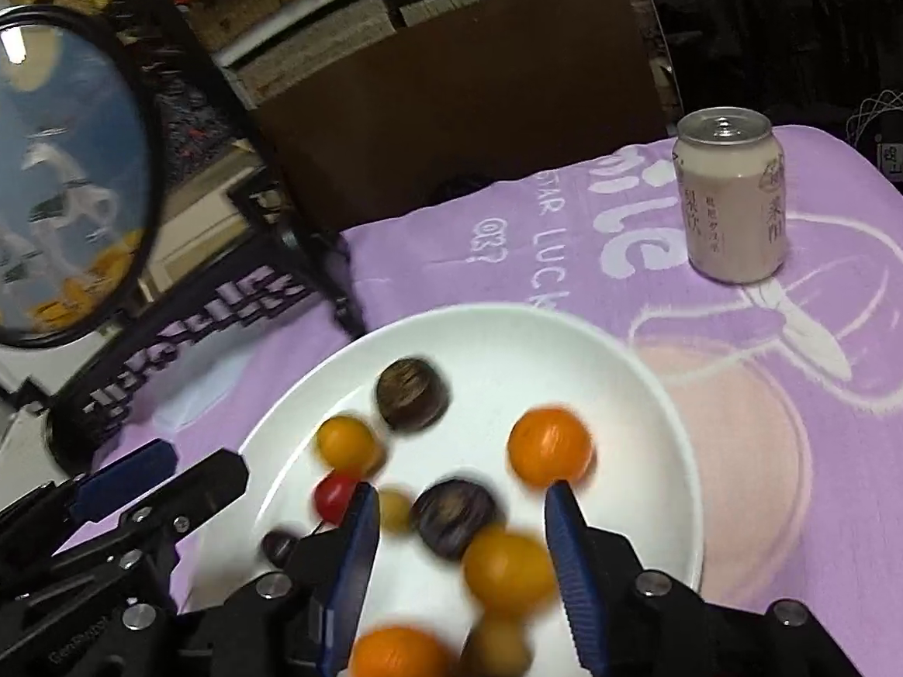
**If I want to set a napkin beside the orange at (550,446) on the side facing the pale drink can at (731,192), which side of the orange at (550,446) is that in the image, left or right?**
Right.

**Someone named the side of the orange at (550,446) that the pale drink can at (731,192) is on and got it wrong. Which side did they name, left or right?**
Left.

